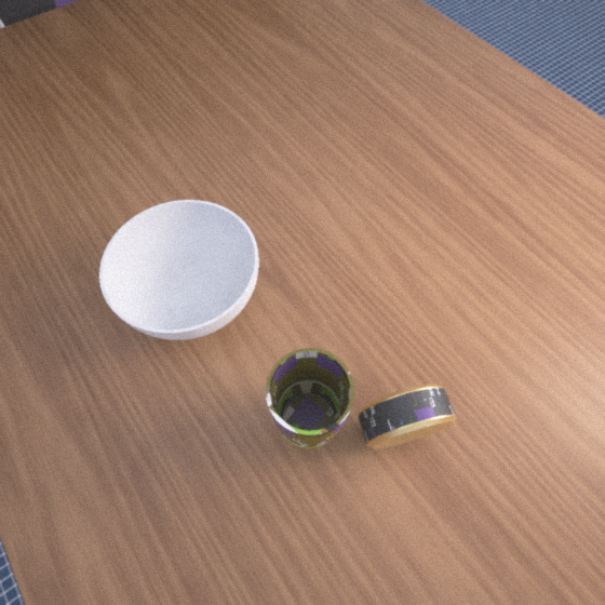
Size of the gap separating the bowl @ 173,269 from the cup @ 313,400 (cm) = 8.0
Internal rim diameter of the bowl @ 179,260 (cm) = 15.6
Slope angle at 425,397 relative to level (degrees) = 15
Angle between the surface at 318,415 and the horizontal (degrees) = 0
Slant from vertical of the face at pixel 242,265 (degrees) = 37
